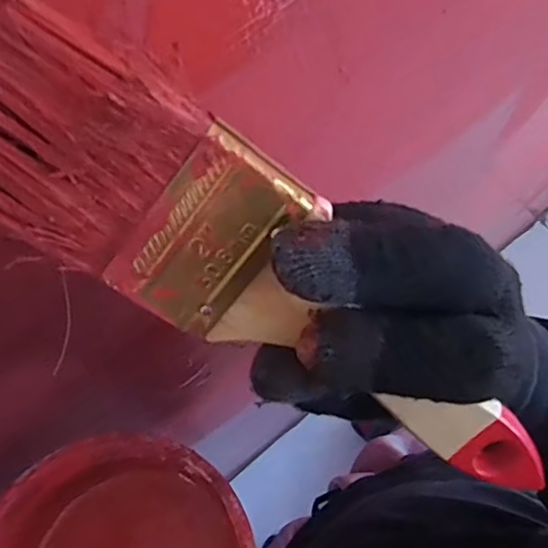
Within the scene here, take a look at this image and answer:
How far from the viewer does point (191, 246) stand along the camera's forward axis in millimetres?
136

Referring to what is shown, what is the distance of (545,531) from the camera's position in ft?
1.044

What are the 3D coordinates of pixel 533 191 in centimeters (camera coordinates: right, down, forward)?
(61.1, -19.4, 131.9)

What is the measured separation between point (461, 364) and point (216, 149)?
0.252ft

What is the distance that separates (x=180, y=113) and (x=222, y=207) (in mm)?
23

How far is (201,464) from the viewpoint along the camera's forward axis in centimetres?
18.9

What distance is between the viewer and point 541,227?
1.446 metres

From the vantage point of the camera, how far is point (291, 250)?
12.5 cm

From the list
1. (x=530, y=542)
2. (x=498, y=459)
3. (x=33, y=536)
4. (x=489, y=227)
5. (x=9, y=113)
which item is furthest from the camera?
(x=489, y=227)

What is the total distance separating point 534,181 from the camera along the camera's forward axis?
1300 mm

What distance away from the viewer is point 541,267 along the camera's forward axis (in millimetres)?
1450

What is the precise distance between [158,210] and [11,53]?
0.042 m

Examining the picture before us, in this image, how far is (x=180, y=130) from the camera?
12.4cm

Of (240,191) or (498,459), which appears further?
(498,459)

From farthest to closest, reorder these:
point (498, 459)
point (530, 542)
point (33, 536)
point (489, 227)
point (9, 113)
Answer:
point (489, 227) > point (530, 542) > point (33, 536) > point (498, 459) > point (9, 113)

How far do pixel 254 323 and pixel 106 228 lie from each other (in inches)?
1.70

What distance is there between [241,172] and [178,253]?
25mm

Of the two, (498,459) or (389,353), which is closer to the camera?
(389,353)

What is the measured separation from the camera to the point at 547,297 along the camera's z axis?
1442 millimetres

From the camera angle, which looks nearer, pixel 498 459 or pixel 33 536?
pixel 498 459

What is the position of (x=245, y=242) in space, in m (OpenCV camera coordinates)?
(-0.007, -0.008, 0.137)

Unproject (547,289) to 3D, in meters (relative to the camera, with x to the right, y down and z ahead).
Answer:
(0.704, 0.040, 1.445)

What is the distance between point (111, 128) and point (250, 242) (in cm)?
4.0
